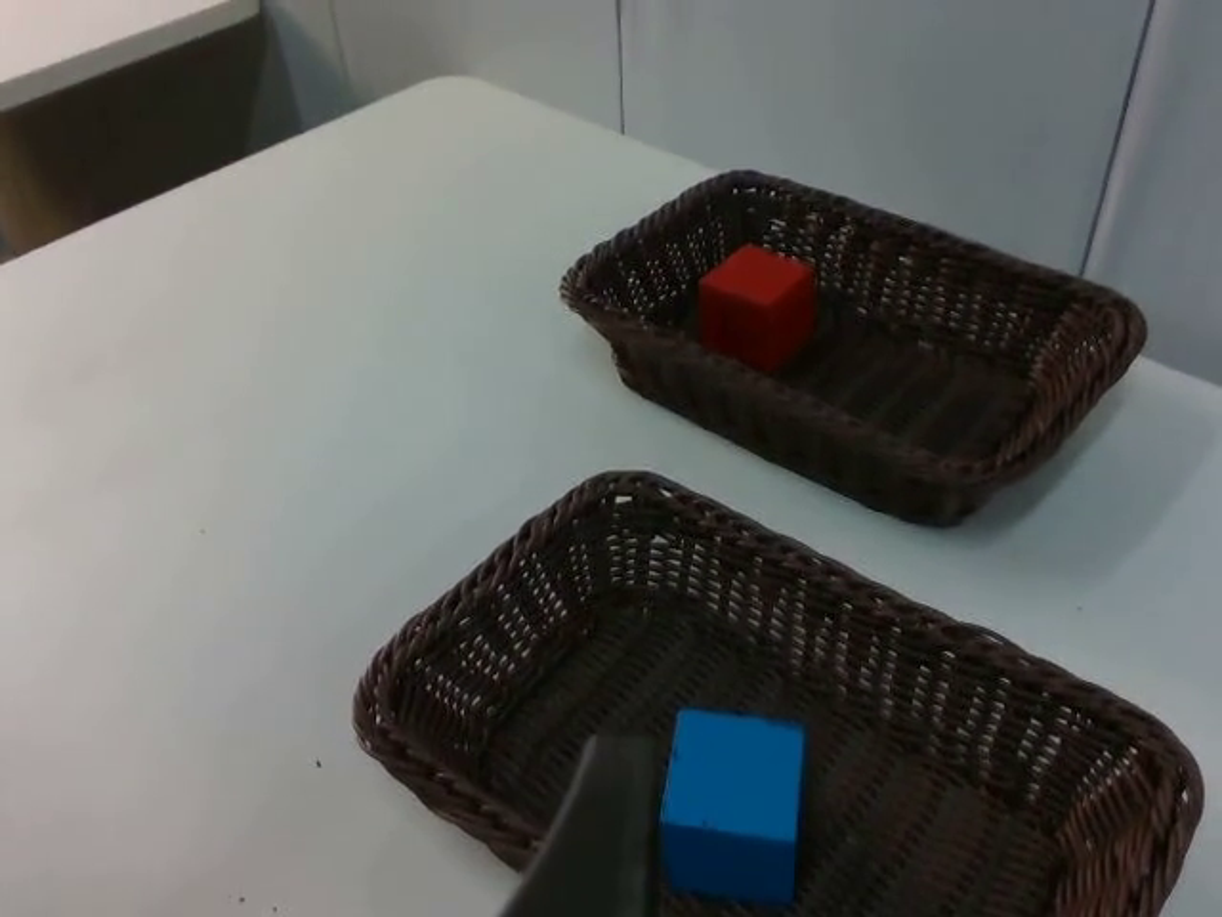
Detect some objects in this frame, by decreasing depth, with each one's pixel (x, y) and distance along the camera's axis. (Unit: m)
brown wicker basket: [942, 369], 0.690 m
red cube: [757, 308], 0.660 m
brown wicker basket: [953, 768], 0.489 m
blue cube: [730, 810], 0.424 m

